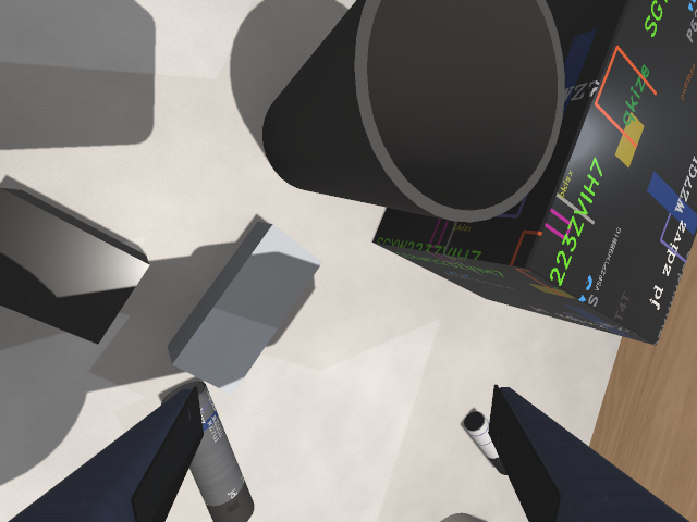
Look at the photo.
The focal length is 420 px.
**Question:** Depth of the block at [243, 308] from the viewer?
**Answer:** Maybe 16.6cm.

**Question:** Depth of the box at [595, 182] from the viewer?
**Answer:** Maybe 14.2cm.

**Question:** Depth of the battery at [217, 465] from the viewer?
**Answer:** Maybe 17.5cm.

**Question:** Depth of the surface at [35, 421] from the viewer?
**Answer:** Maybe 15.8cm.

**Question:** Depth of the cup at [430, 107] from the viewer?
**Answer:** Maybe 15.7cm.

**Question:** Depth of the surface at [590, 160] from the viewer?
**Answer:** Maybe 14.0cm.

